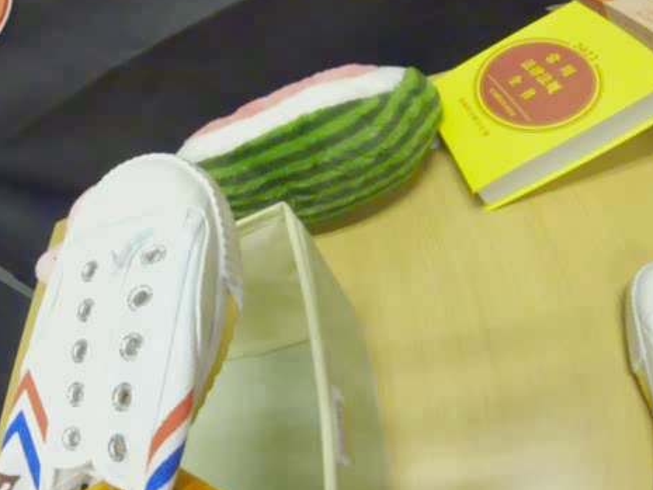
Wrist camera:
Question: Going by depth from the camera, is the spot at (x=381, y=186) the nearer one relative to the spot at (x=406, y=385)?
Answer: no

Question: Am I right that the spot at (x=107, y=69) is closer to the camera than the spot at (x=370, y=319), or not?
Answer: no

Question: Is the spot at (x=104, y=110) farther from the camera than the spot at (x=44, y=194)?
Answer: no

